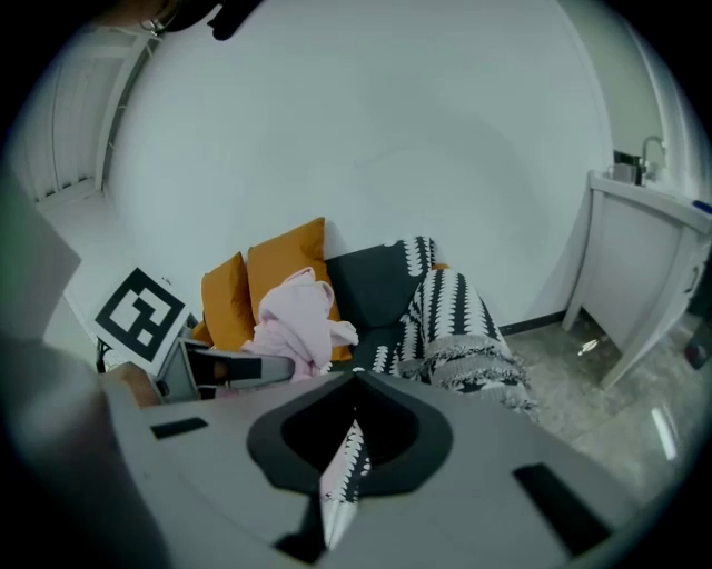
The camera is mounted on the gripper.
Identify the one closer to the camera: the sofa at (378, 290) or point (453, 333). Point (453, 333).
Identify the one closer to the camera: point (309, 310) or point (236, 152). Point (309, 310).
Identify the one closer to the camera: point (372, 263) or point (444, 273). Point (444, 273).
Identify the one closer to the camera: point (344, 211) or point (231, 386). Point (231, 386).
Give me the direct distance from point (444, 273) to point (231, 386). ~52.9 centimeters.
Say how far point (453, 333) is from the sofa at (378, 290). ~32.8 centimeters.
